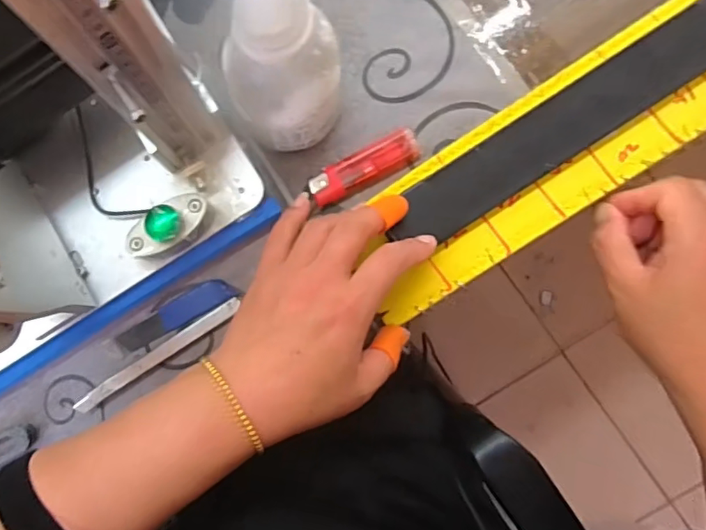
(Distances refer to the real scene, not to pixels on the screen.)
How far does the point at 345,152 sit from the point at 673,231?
0.660 ft

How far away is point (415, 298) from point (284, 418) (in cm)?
12.4

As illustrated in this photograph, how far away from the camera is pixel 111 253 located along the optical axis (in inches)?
14.06

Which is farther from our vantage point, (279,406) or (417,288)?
(417,288)

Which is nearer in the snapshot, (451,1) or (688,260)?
(688,260)

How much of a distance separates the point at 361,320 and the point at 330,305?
2.0 centimetres

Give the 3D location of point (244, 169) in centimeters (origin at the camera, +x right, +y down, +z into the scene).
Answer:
(-7.5, -6.4, 36.5)

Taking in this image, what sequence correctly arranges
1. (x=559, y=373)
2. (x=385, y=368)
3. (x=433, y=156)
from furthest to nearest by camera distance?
1. (x=559, y=373)
2. (x=433, y=156)
3. (x=385, y=368)

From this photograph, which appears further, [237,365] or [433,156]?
[433,156]

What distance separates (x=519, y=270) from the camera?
1.021 metres

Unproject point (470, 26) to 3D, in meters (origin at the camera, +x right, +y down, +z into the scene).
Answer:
(0.077, -0.163, 0.400)

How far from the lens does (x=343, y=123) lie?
39.2cm

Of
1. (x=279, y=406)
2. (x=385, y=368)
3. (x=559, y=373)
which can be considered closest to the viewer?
(x=279, y=406)

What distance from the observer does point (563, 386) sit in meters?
0.998

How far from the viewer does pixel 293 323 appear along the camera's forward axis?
302mm

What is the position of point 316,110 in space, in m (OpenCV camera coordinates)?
(-0.024, -0.090, 0.323)

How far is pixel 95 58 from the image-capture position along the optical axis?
226 millimetres

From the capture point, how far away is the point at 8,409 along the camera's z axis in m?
0.360

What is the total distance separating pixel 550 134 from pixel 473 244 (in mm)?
83

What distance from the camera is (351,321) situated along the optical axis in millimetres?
308

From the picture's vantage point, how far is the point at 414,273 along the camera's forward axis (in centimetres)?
36.9

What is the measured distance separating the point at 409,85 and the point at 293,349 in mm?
209

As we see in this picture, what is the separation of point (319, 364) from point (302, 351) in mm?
13
